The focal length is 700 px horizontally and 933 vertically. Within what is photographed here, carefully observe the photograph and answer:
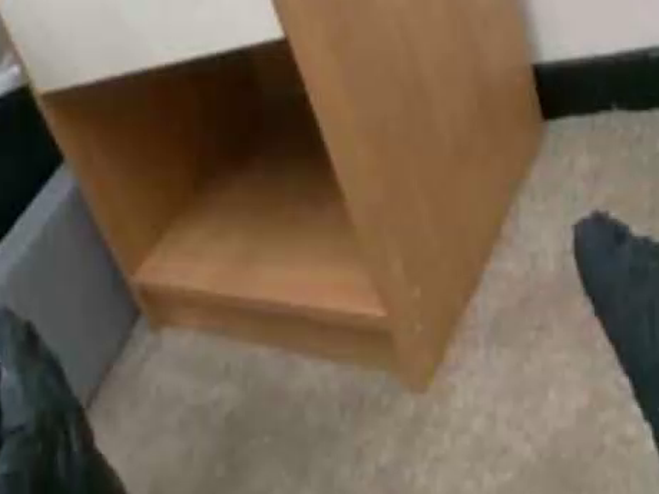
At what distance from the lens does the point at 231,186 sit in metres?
0.892

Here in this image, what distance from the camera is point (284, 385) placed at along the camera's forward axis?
0.720 metres

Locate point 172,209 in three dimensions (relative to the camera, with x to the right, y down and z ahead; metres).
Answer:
(-0.204, -0.036, 0.884)

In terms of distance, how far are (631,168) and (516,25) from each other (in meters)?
0.156

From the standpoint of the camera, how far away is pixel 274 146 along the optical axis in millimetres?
915

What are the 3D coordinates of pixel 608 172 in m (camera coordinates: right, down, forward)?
(0.268, -0.055, 0.735)

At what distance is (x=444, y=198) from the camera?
66.1cm

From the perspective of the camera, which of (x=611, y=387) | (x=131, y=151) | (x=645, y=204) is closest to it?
(x=611, y=387)

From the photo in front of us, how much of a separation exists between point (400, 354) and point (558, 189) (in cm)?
23.0

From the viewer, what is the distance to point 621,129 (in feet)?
2.516

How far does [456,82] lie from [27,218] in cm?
49.4

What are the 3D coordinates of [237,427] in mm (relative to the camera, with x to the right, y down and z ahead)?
(-96, 138, 710)

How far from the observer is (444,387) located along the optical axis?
639mm

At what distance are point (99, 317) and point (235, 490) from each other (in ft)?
0.946

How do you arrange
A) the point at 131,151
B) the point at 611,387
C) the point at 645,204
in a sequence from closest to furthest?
the point at 611,387
the point at 645,204
the point at 131,151

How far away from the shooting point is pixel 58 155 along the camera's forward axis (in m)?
0.849

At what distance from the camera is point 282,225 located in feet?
2.566

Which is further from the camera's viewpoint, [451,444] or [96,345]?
[96,345]

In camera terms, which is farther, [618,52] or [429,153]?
[618,52]

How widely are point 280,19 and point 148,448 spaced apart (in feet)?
1.345

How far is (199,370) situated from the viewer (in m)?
0.793

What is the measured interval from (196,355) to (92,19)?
33.6 centimetres
